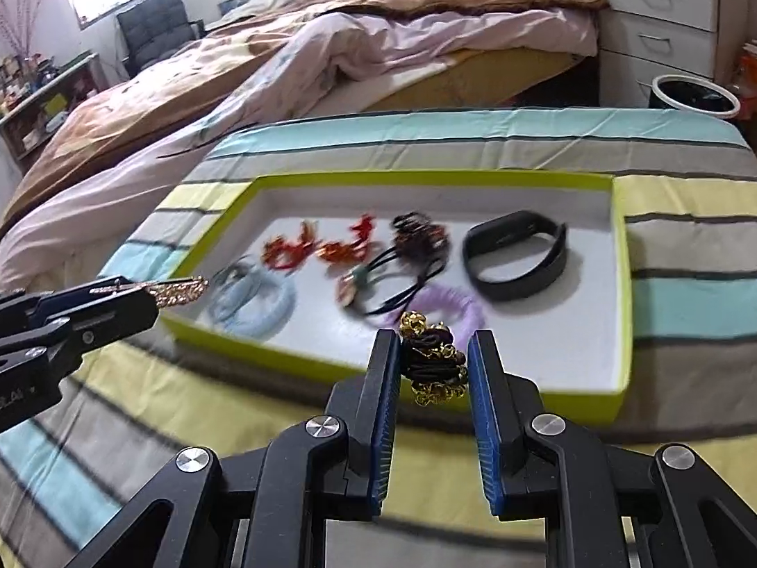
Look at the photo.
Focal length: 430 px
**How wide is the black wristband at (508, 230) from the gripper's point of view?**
6.2 cm

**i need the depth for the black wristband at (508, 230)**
25.6 cm

